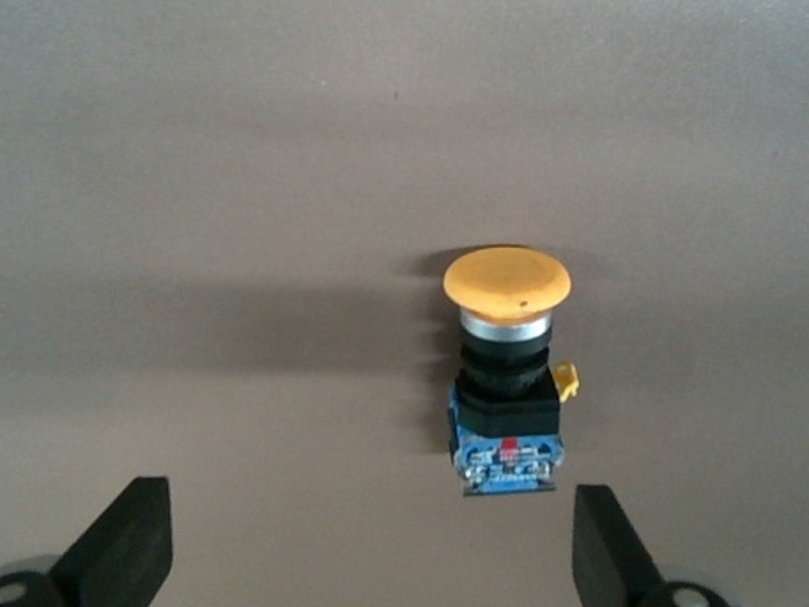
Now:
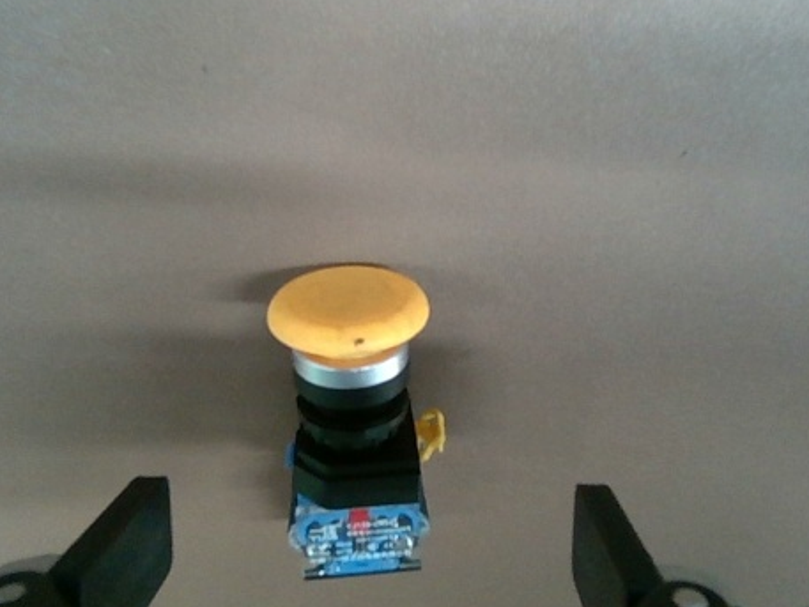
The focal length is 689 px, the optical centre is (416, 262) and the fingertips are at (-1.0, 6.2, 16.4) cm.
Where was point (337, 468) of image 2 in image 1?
[494, 404]
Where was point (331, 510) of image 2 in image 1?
[488, 439]
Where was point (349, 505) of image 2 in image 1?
[502, 435]
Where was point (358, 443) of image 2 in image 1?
[512, 385]
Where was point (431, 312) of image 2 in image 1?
[572, 284]
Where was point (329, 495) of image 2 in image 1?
[487, 426]
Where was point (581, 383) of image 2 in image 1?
[686, 343]
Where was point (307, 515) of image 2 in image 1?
[468, 443]
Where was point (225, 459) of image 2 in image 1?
[400, 393]
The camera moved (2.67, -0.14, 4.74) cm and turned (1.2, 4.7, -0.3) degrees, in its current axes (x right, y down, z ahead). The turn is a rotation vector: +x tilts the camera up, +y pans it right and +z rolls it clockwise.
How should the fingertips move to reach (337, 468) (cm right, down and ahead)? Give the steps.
In image 1: (494, 404)
Lens distortion: small
With the camera's turn undone = (494, 404) rotated by (-1.2, -4.7, 0.3) degrees = (437, 418)
Disparity in x = 437 - 337 = 100 px
Pixels from centre = 437 - 416 = 21 px
Depth = (focal length * move right - pixels from centre * move ahead) / disparity = (689 * 2.67 - 21 * 4.74) / 100 = (1839.63 - 99.54) / 100 = 1740.09 / 100 = 17.4 cm
Right of the camera = (x - centre x) * depth / focal length = (337 - 416) * 17.4 / 689 = -2.0 cm
Down from the camera = (y - centre y) * depth / focal length = (468 - 262) * 17.4 / 689 = 5.2 cm
Offset = (right, down, depth) - fingertips = (-2.0, 5.2, 17.4) - (-1.0, 6.2, 16.4) = (-1.0, -1.0, 1.0) cm
Between the fingers? maybe
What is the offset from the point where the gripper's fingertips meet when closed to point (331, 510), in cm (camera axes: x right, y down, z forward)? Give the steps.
In image 1: (488, 439)
Lens distortion: small
With the camera's turn undone = (488, 439) rotated by (-1.2, -4.7, 0.3) degrees = (431, 454)
Disparity in x = 431 - 331 = 100 px
Pixels from centre = 431 - 416 = 15 px
Depth = (focal length * move right - pixels from centre * move ahead) / disparity = (689 * 2.67 - 15 * 4.74) / 100 = (1839.63 - 71.1) / 100 = 1768.53 / 100 = 17.7 cm
Right of the camera = (x - centre x) * depth / focal length = (331 - 416) * 17.7 / 689 = -2.2 cm
Down from the camera = (y - centre y) * depth / focal length = (510 - 262) * 17.7 / 689 = 6.4 cm
Offset = (right, down, depth) - fingertips = (-2.2, 6.4, 17.7) - (-1.0, 6.2, 16.4) = (-1.2, 0.2, 1.3) cm
Between the fingers? maybe
